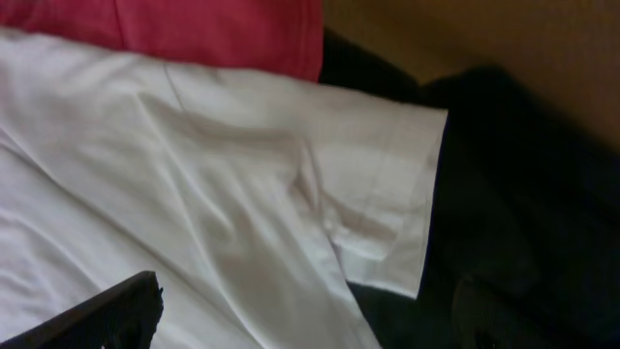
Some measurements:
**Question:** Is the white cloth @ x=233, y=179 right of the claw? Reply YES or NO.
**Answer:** NO

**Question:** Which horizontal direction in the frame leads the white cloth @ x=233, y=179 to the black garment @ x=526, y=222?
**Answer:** right

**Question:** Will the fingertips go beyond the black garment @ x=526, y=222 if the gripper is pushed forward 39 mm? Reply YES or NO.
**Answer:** NO

